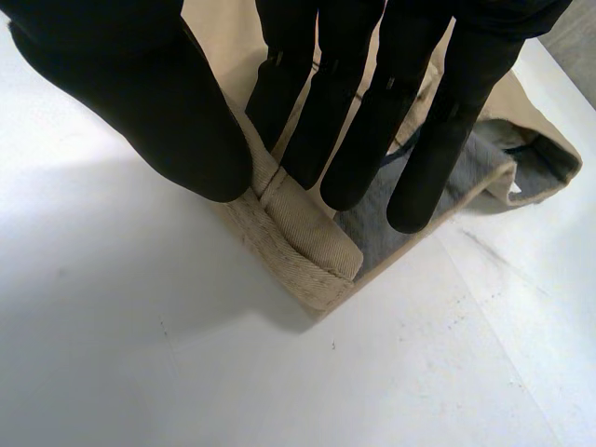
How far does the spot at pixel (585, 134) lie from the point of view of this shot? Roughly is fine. It's roughly 20 in from the lens.
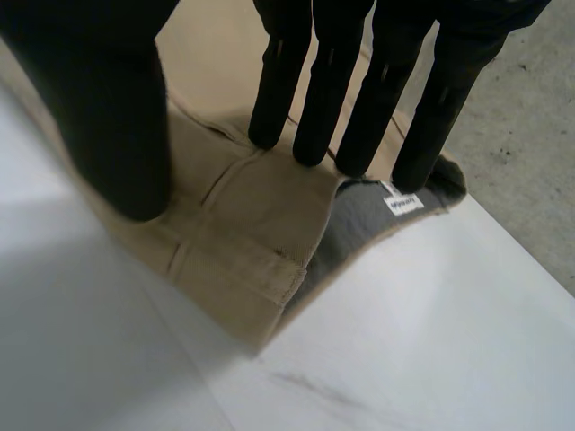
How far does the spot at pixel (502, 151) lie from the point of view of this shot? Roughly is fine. It's roughly 20 in from the lens.
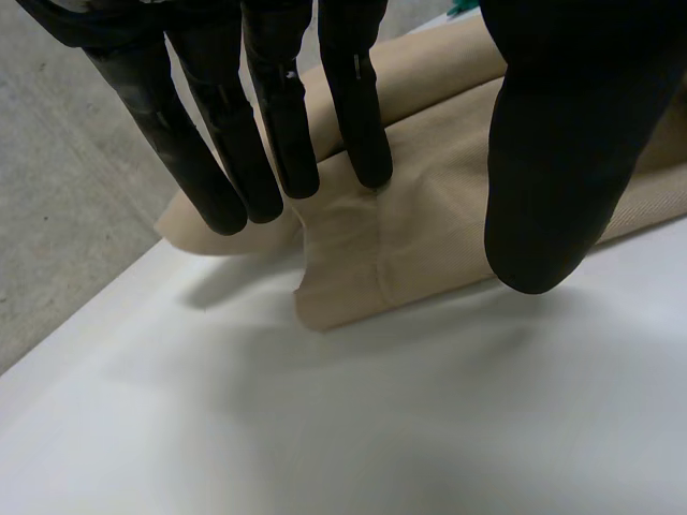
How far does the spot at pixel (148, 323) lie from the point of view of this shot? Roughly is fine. It's roughly 13 in from the lens.
